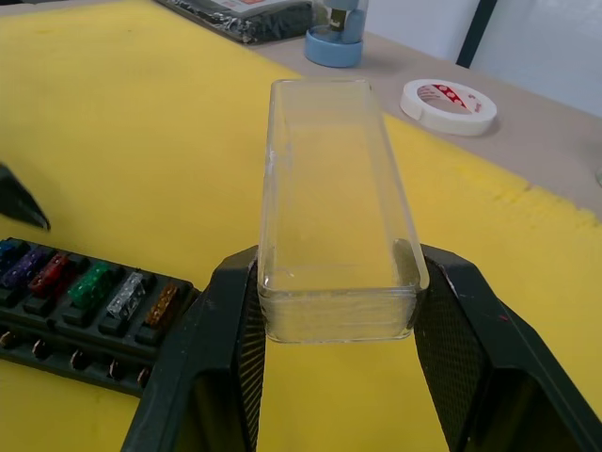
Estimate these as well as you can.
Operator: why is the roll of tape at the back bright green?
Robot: it's not green, it's white
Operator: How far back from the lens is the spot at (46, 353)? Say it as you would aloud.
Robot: Six inches
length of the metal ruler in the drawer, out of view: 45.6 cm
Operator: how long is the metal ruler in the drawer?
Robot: the metal ruler in the drawer is 45.6 cm long.
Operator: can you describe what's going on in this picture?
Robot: a gripper with two dark fingers is holding a clear plastic box over a yellow surface. to the left there's a black holder with a row of colourful glittery pieces in it. a roll of white tape and a few other items sit on the greyish area at the back.
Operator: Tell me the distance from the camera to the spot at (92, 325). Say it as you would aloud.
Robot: Six inches
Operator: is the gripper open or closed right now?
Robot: closed on a clear plastic box
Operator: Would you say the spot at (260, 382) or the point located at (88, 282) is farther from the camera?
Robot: The point located at (88, 282)
